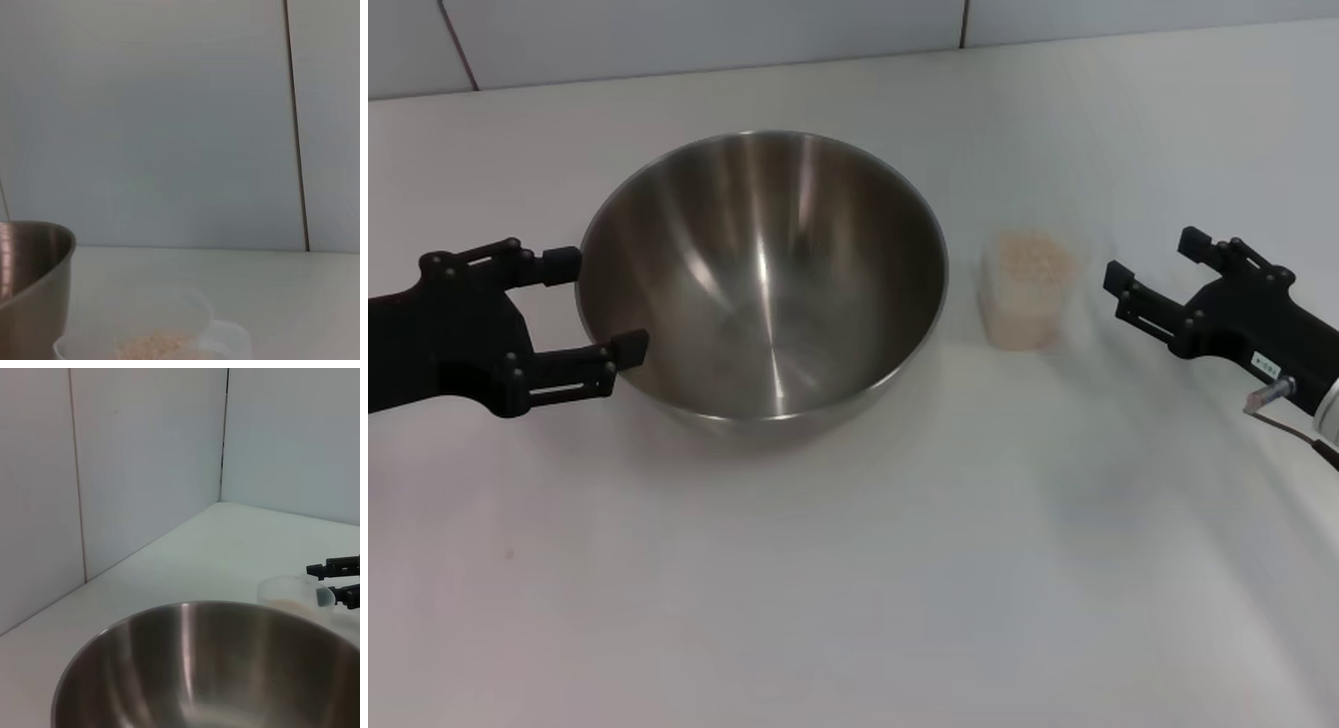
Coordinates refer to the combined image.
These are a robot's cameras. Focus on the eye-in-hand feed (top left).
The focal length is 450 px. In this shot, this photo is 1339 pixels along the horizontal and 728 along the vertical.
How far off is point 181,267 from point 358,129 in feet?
0.726

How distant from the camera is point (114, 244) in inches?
22.30

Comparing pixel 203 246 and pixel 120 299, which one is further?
pixel 203 246

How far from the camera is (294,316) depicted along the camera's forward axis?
347 mm

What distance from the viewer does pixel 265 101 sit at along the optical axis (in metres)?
0.431

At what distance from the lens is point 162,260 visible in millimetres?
502

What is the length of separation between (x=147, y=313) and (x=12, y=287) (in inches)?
4.30

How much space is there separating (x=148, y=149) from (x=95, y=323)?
0.197m

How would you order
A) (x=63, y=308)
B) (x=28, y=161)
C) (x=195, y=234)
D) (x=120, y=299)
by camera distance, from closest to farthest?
1. (x=63, y=308)
2. (x=120, y=299)
3. (x=195, y=234)
4. (x=28, y=161)

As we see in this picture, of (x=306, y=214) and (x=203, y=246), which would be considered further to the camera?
(x=203, y=246)

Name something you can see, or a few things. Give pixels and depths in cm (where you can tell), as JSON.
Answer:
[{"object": "cup", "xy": [157, 341]}, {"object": "bowl", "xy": [6, 277], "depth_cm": 36.3}]

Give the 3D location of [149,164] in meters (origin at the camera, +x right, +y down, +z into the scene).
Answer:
(-0.034, -0.017, 0.509)

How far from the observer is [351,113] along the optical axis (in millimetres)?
399

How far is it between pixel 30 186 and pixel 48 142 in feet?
0.230

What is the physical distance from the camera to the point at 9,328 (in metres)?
0.227

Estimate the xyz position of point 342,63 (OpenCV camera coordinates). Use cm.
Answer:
(14.2, -10.2, 39.2)

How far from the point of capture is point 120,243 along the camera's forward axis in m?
0.560

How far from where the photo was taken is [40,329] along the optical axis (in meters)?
0.243
